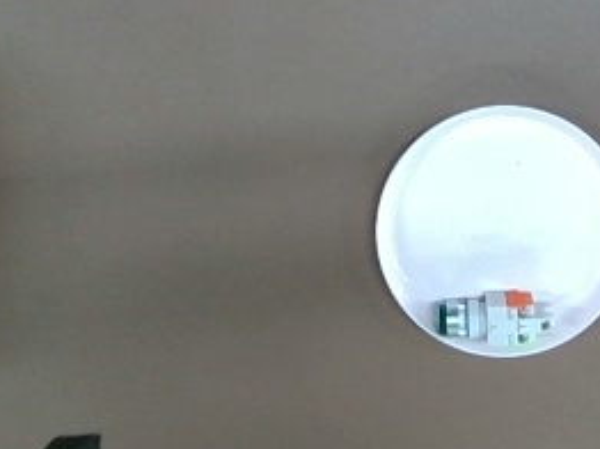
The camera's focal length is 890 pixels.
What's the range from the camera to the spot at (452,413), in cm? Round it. ~68 cm
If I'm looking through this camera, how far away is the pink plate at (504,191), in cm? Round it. ~63 cm
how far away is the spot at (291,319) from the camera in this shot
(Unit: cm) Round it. ~68 cm
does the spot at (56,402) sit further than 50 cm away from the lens yes
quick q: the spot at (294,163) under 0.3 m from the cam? no
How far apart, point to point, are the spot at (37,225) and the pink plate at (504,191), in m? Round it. ~0.35 m
